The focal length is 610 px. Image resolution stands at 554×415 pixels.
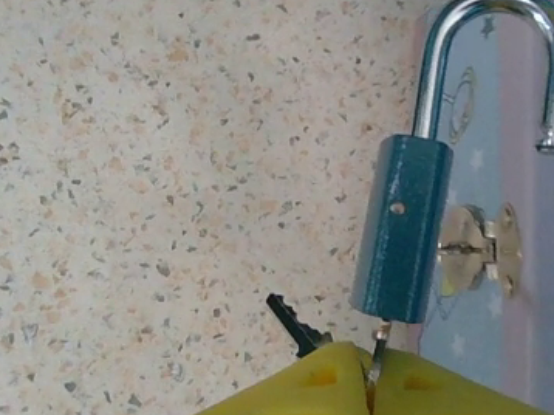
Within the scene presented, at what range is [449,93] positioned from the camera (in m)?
0.174

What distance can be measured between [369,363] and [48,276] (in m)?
0.123

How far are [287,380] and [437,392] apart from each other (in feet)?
0.065

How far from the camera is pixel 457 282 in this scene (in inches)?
6.46

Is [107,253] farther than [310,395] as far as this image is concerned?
Yes

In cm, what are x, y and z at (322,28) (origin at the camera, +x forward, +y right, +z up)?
(19.9, 1.5, 6.0)

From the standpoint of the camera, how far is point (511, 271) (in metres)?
0.137

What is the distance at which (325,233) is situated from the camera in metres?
0.197

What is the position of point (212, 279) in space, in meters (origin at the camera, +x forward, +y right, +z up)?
(0.191, -0.019, -0.021)

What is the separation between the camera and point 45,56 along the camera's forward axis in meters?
0.184

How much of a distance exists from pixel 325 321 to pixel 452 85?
0.275ft

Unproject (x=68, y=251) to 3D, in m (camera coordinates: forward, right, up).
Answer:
(0.183, -0.058, -0.012)

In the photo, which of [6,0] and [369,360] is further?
[6,0]

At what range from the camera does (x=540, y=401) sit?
128 mm

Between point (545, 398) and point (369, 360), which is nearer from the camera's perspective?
point (369, 360)

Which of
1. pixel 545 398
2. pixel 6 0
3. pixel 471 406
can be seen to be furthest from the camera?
pixel 6 0

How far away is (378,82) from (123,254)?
0.320 feet

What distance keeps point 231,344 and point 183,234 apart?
0.119ft

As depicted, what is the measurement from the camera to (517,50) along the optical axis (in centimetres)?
13.5

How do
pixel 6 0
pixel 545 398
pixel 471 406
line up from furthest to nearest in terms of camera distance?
pixel 6 0 → pixel 545 398 → pixel 471 406

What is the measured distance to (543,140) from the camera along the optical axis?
79 mm

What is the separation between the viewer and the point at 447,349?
0.560ft

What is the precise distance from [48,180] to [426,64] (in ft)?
0.436
